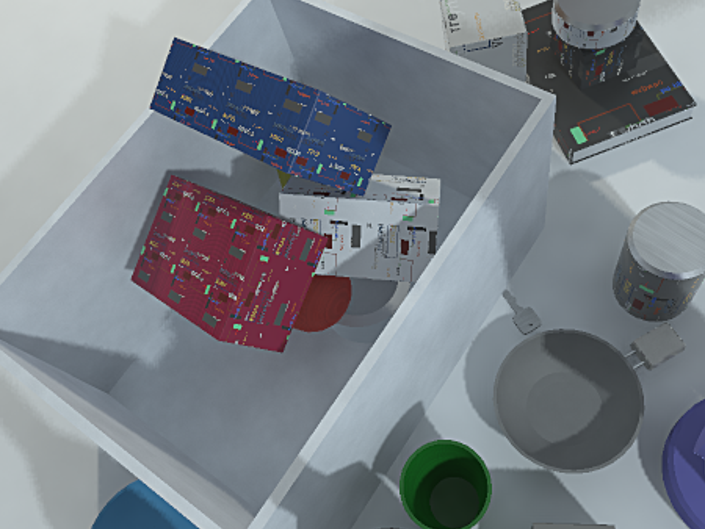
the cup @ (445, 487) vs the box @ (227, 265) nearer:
The box
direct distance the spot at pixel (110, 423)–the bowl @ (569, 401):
40.1 centimeters
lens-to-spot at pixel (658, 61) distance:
76.7 centimeters
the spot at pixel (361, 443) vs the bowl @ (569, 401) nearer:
The spot at pixel (361, 443)
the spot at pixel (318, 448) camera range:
46.8 centimeters
